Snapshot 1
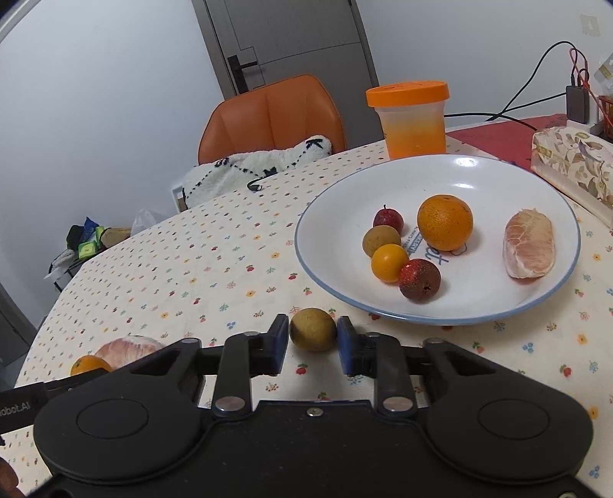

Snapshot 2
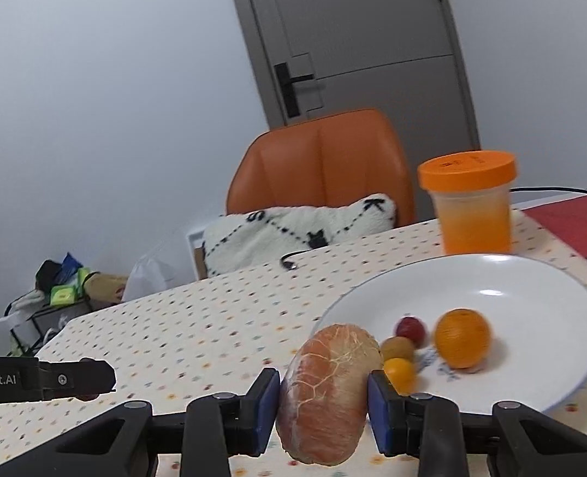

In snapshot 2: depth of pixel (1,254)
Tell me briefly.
Looks like 183.3 centimeters.
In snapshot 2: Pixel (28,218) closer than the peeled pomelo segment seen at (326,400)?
nope
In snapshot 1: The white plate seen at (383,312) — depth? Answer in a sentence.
It's about 12.1 centimeters away.
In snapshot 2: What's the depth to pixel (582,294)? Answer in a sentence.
I'd say 22.5 centimeters.
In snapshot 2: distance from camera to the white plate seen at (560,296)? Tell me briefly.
24.5 centimeters or so.
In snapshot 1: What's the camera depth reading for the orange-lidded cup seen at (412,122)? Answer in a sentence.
It's about 28.0 centimeters away.
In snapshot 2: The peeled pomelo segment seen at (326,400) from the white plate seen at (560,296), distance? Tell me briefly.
Close to 22.3 centimeters.
